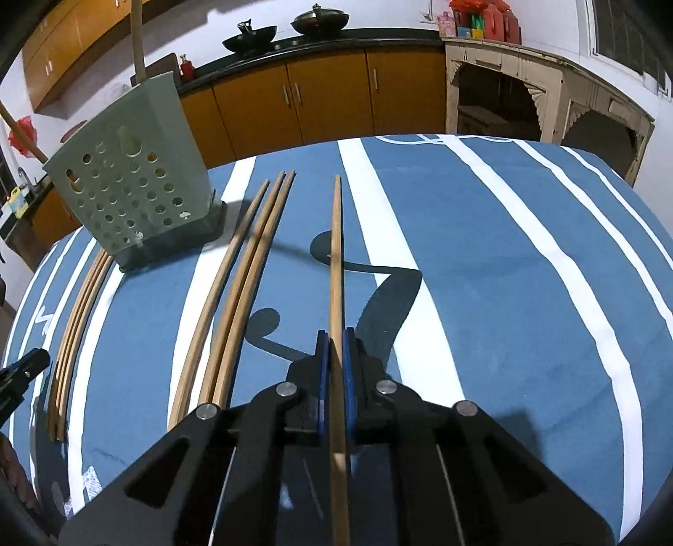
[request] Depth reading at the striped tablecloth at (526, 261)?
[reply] 0.148 metres.
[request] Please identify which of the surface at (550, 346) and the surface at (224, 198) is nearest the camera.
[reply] The surface at (550, 346).
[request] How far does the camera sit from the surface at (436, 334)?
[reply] 0.127 metres.
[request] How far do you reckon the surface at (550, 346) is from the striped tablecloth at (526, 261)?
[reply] 0.066 metres.
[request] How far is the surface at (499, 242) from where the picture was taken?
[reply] 0.162 metres.
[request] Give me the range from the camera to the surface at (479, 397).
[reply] 0.101 metres.
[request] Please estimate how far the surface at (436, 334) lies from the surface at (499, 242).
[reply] 0.092 metres.
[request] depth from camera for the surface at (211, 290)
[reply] 0.163 metres.
